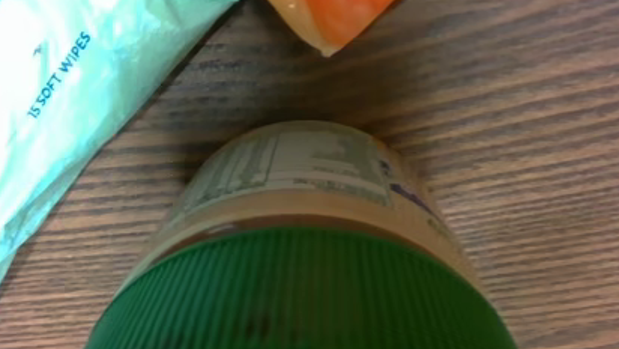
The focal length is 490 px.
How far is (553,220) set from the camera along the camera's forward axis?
130 millimetres

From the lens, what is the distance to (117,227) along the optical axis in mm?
132

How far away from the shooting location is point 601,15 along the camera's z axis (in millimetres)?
113

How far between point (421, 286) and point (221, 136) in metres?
0.076

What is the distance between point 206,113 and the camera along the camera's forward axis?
0.121 m

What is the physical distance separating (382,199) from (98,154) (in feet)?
0.264

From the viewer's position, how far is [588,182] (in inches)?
4.96

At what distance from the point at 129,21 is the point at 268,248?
0.059m

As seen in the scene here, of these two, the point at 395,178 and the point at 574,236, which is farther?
the point at 574,236

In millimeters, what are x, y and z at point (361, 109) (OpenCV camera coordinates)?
(13, -16, 121)

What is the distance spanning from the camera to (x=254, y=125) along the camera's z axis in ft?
0.402

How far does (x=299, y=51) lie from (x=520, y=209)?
70 millimetres

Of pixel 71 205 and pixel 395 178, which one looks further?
pixel 71 205

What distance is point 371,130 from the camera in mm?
122

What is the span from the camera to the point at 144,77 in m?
0.102

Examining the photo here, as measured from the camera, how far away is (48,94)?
9.9 cm

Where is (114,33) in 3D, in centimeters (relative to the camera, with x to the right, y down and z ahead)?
(-3.8, -2.7, 9.5)

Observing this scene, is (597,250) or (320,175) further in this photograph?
(597,250)

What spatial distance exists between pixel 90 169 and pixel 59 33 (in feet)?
0.138

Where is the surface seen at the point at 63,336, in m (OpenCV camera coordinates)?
(-0.075, 0.049, 0.144)

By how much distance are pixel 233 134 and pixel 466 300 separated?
7.6 centimetres
